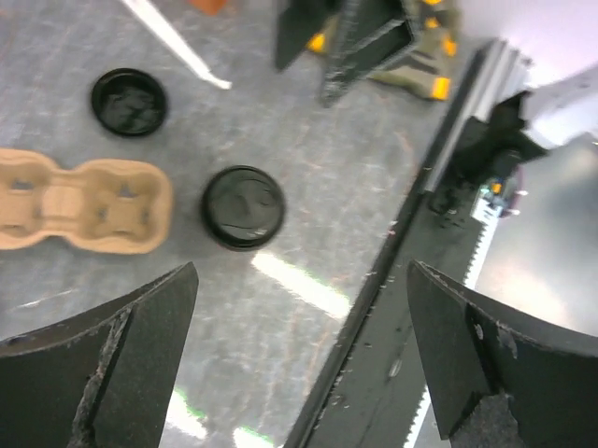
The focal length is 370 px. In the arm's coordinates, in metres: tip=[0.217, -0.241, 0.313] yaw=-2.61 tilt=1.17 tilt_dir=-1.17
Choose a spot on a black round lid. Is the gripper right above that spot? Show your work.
Black round lid: at (129, 103)
Going straight down, the gripper lands at: (232, 307)
Gap right in the picture ≈ -0.139 m
Gap up in the picture ≈ 0.247 m
Picture right, in the arm's axes = (cos(yaw), sin(yaw)) = (cos(-2.61), sin(-2.61)) = (-0.862, -0.507)
Picture up, in the arm's axes = (-sin(yaw), cos(yaw)) = (0.507, -0.862)
Move = gap right × picture right + gap up × picture up = -0.139 × (-0.862, -0.507) + 0.247 × (0.507, -0.862) = (0.245, -0.142) m
Target = tip + move = (0.217, -0.241) + (0.245, -0.142) = (0.462, -0.383) m
Length of the move = √(0.245² + (-0.142)²) = 0.283 m
Lined up (within 0.02 m)? 0.283 ≥ 0.02, so no
